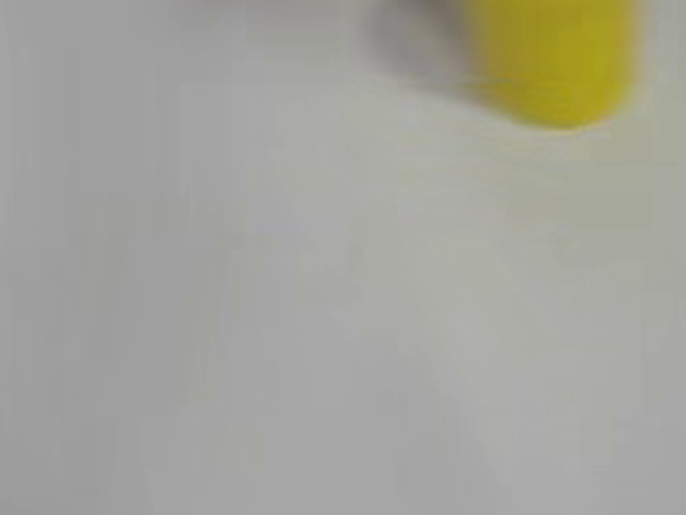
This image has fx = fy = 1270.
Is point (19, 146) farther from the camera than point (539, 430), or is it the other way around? Point (19, 146) is further away.
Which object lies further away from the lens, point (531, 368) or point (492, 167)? Farther: point (492, 167)
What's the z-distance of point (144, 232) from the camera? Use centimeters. Estimated at 39.1 centimetres.
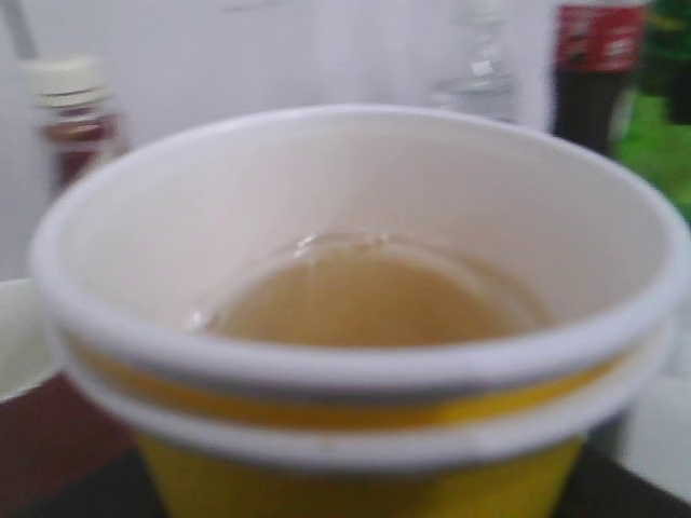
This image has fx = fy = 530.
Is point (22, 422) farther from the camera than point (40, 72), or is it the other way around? Point (40, 72) is further away.
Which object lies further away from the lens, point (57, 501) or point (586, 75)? Farther: point (586, 75)
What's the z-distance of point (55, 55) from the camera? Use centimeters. Estimated at 30.0 centimetres.
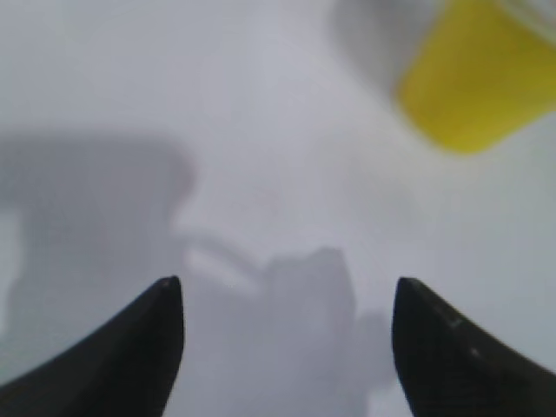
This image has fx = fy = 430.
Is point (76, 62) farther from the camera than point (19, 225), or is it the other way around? Point (76, 62) is further away.
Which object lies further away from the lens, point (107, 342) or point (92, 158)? Farther: point (92, 158)
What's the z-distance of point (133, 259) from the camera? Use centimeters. Estimated at 13.9 centimetres.
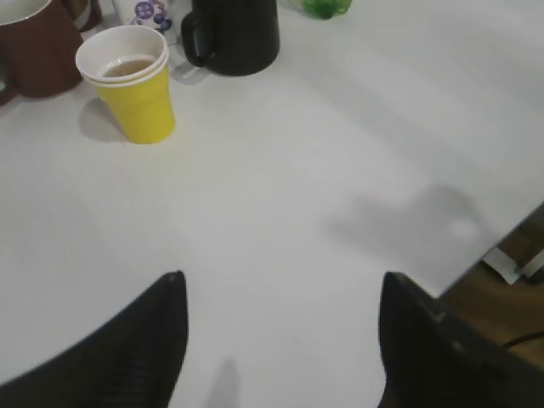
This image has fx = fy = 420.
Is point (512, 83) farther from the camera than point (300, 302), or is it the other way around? Point (512, 83) is further away.
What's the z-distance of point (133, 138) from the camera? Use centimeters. Estimated at 38.2 centimetres.
